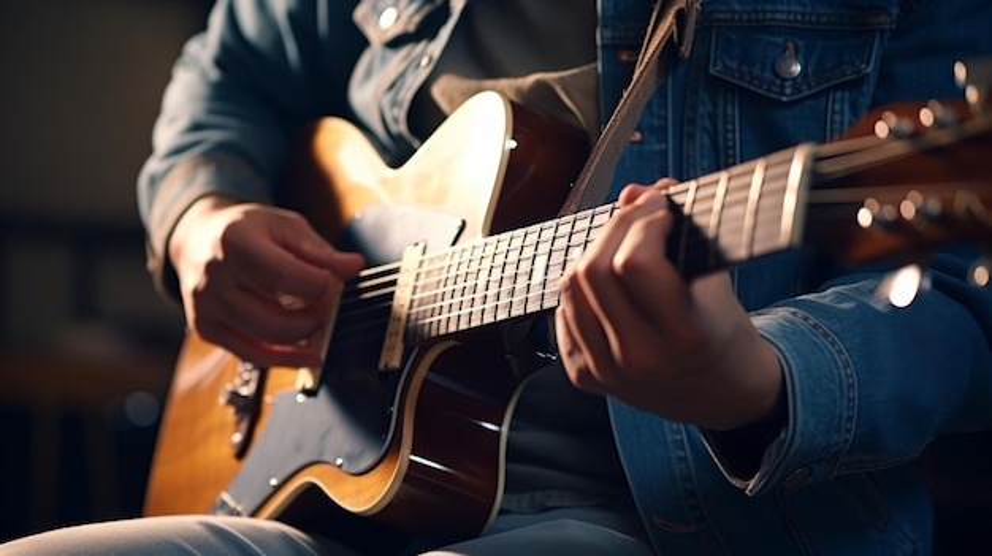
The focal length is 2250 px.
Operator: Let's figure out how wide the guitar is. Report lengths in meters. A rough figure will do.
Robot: Approx. 0.4 m.
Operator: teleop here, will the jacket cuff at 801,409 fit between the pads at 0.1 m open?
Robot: No.
